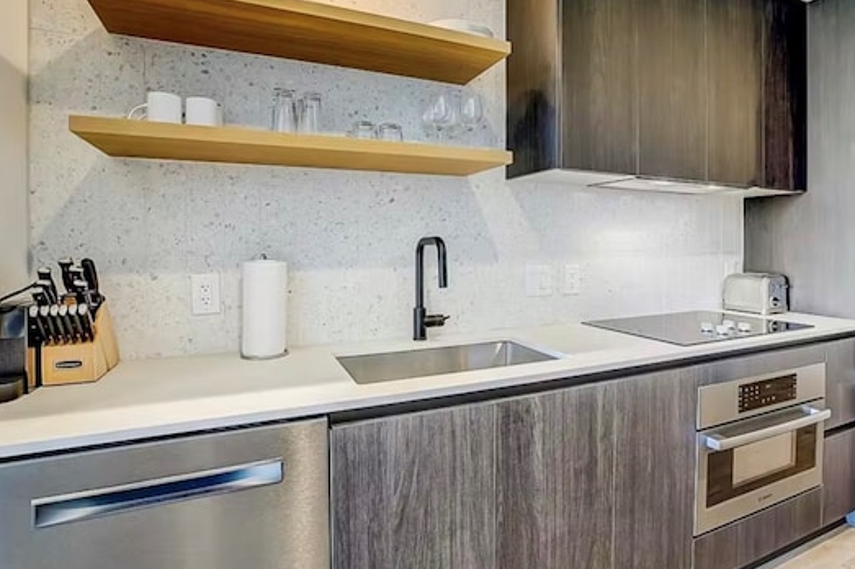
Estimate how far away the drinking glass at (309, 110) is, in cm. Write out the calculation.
Opposite edges: (309, 92), (309, 133)
Actual size ≈ 12.6 cm
Size in the image = 133 − 92 = 41 px
Focal length ≈ 510 px
Distance from the camera = focal length × actual size / size in the image = 510 × 12.6 / 41 = 156.7 cm
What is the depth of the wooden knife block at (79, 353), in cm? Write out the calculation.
Opposite edges: (41, 384), (115, 330)
Actual size ≈ 21.8 cm
Size in the image = √((115 − 41)² + (384 − 330)²) = 92 px
Distance from the camera = focal length × actual size / size in the image = 510 × 21.8 / 92 = 120.8 cm
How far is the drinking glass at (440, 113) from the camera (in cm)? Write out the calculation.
Opposite edges: (439, 93), (439, 139)
Actual size ≈ 16.0 cm
Size in the image = 139 − 93 = 46 px
Distance from the camera = focal length × actual size / size in the image = 510 × 16.0 / 46 = 177.4 cm
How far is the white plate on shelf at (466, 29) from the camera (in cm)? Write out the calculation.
Opposite edges: (429, 21), (494, 34)
Actual size ≈ 21.3 cm
Size in the image = √((494 − 429)² + (34 − 21)²) = 66 px
Distance from the camera = focal length × actual size / size in the image = 510 × 21.3 / 66 = 164.6 cm
